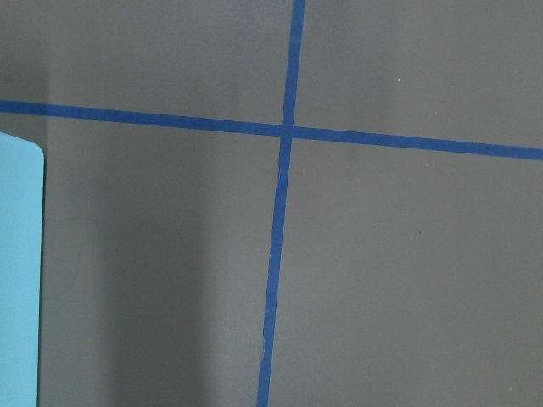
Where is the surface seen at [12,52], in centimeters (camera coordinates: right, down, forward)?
(-22.0, -12.6, 33.0)

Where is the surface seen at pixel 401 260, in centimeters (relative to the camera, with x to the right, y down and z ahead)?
(11.8, 5.4, 35.6)

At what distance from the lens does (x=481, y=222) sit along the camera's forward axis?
0.357 metres

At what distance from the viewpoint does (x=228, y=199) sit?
346mm

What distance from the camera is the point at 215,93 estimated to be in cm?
33.9

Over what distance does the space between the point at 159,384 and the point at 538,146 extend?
406mm

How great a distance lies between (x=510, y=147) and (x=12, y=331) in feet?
1.488

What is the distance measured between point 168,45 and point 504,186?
12.74 inches

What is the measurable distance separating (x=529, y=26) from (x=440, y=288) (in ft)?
0.812

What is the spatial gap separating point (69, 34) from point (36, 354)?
28.0 cm

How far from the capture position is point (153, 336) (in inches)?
13.86

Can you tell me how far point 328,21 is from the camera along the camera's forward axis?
0.339 m

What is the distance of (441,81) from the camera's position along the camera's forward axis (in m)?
0.346

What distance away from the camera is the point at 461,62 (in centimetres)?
34.6

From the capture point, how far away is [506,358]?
36.7cm

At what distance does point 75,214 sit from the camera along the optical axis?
0.341m

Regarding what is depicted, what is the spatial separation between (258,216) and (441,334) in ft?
0.665

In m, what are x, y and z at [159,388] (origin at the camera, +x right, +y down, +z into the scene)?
(-0.103, 0.170, 0.356)

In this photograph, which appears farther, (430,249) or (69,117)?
(430,249)
